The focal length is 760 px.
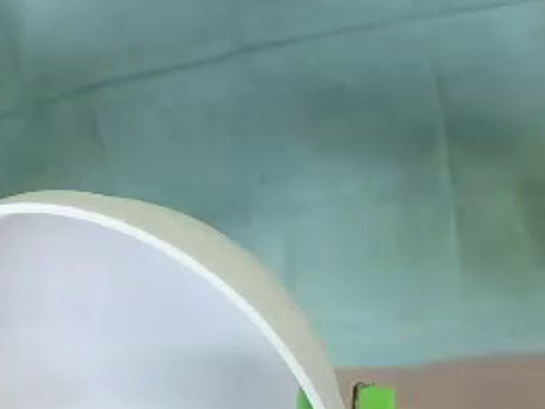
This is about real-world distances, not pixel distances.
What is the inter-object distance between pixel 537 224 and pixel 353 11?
0.160 metres

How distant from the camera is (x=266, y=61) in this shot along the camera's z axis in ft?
1.458

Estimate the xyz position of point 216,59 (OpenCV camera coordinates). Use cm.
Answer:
(-3.5, -8.7, 45.4)

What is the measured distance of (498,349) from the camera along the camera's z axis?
449 millimetres

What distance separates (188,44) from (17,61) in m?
0.123

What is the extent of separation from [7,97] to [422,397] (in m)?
0.337

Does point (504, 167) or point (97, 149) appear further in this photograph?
point (97, 149)

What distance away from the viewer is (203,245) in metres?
0.131

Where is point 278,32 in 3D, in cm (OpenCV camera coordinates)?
(0.3, -10.1, 43.7)

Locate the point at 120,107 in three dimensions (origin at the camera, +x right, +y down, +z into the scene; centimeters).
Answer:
(-9.8, -6.2, 48.1)

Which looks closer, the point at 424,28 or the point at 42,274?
the point at 42,274

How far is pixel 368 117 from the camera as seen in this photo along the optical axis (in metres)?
0.435

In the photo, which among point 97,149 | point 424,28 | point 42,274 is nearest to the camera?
point 42,274

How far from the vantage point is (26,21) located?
0.480 meters

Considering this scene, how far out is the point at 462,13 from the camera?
15.85 inches

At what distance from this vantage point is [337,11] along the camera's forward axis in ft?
1.390

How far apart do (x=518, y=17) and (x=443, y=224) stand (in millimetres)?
125

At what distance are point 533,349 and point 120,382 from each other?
13.02 inches

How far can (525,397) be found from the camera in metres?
0.450

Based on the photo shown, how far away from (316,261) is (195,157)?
0.100 m

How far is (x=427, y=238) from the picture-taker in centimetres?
43.0

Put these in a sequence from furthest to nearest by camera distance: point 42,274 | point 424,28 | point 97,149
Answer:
point 97,149, point 424,28, point 42,274
